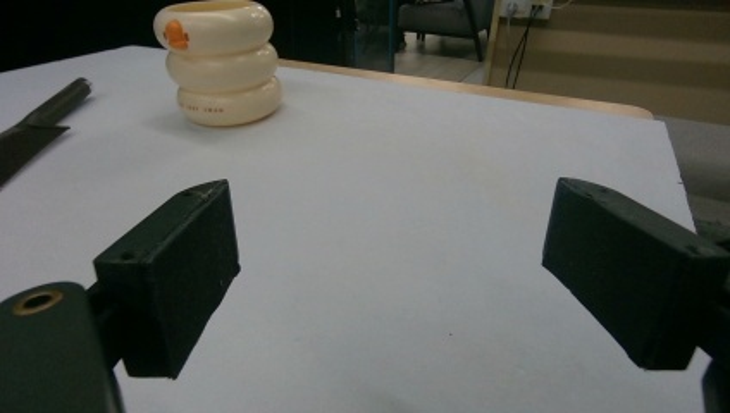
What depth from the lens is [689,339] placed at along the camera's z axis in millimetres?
68

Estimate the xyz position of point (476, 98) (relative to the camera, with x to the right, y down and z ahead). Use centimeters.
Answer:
(12.3, -11.8, 41.2)

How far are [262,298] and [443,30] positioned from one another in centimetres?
343.4

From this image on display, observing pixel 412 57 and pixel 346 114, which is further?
pixel 412 57

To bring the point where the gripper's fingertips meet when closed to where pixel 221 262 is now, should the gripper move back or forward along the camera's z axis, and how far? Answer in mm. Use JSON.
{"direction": "back", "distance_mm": 20}

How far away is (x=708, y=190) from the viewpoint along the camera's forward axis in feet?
4.466

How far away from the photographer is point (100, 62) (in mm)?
576

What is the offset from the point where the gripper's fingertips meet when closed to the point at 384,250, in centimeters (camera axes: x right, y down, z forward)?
(0.3, 1.8, 9.8)

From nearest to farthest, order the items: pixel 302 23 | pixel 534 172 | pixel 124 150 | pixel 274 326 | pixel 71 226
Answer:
pixel 274 326
pixel 71 226
pixel 534 172
pixel 124 150
pixel 302 23

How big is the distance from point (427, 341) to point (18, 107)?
51.5 centimetres

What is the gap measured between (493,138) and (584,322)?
0.195 metres

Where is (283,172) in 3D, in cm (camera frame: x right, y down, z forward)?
(-6.2, -2.5, 28.5)

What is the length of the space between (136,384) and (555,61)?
5.040 ft

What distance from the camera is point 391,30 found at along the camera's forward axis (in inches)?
80.51

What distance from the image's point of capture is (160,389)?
14.7 centimetres

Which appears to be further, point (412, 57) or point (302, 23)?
point (412, 57)

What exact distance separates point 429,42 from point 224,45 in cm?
394.0

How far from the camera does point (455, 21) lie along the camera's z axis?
3.115 m

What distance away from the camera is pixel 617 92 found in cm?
127.1

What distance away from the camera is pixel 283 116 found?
0.380m

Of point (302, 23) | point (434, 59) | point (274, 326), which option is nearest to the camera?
point (274, 326)

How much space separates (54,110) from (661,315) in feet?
1.598

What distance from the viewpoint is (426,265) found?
0.654ft

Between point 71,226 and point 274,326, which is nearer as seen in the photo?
point 274,326

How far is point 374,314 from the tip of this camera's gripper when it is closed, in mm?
76

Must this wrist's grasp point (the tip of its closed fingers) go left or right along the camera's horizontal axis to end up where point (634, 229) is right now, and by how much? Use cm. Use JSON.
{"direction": "right", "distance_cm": 4.5}

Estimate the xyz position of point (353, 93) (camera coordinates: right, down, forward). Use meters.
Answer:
(-0.012, -0.130, 0.433)
